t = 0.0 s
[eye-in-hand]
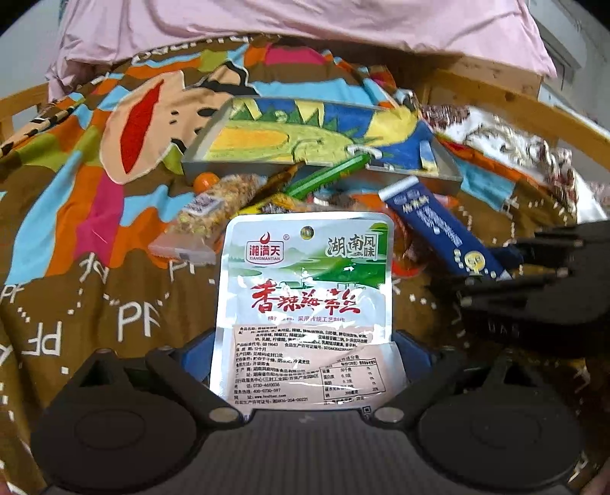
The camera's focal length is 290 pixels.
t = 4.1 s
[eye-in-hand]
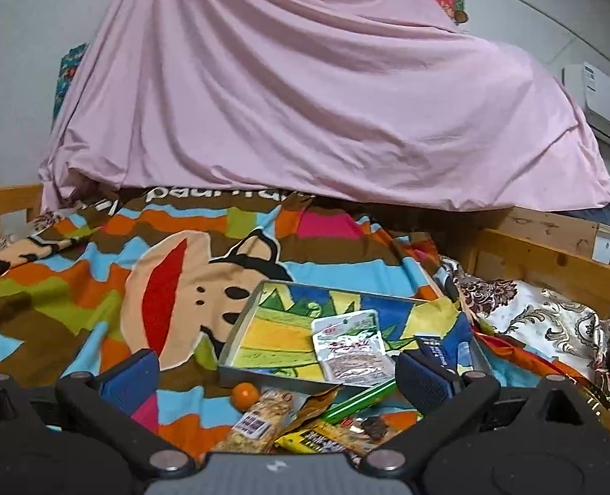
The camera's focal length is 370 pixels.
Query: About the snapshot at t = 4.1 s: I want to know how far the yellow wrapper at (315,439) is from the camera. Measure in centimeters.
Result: 30.3
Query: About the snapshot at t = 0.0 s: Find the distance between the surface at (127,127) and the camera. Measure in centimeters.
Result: 35.8
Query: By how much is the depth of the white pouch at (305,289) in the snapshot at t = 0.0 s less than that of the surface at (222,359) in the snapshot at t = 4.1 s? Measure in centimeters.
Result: 29.2
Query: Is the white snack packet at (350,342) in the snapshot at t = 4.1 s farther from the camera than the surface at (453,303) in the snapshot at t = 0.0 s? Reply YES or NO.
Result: YES
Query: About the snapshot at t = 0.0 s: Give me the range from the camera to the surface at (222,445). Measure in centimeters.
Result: 4.9
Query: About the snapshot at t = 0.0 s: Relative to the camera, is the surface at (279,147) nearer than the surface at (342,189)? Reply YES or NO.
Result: NO
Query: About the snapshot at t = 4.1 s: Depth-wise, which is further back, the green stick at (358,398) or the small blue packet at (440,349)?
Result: small blue packet
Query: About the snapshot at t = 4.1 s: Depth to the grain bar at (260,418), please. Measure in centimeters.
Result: 32.4
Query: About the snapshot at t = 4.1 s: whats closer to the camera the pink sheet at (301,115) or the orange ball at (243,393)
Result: orange ball
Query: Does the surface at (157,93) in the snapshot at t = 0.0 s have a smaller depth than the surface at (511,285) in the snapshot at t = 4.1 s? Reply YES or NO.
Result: YES
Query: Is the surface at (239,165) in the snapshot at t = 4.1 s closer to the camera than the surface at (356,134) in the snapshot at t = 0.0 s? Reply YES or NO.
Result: NO
